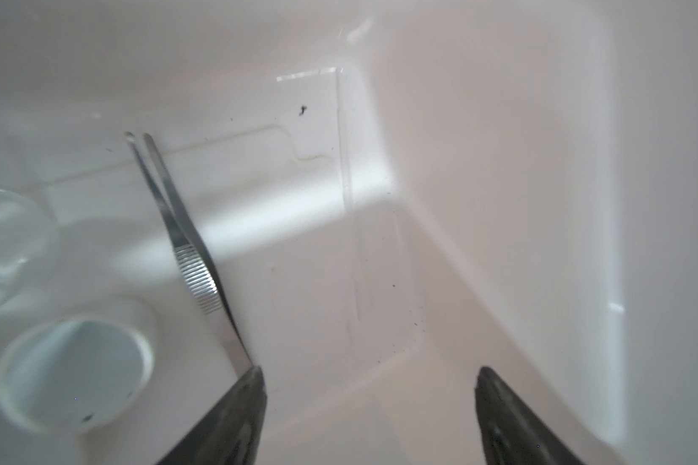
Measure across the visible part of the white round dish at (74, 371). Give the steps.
Actual size ≈ 4.3 cm
Edge pixels: (51, 321), (91, 427)
Apparent size = √((91 − 51)² + (427 − 321)²) = 113 px
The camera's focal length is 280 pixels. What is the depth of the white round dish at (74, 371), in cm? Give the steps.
Depth = focal length × actual size / apparent size = 280 × 4.3 / 113 = 10.7 cm
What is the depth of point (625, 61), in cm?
6.3
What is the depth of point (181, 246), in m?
0.14
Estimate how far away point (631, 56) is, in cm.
6.1
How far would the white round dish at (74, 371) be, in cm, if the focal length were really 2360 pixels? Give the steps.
Depth = focal length × actual size / apparent size = 2360 × 4.3 / 113 = 89.8 cm
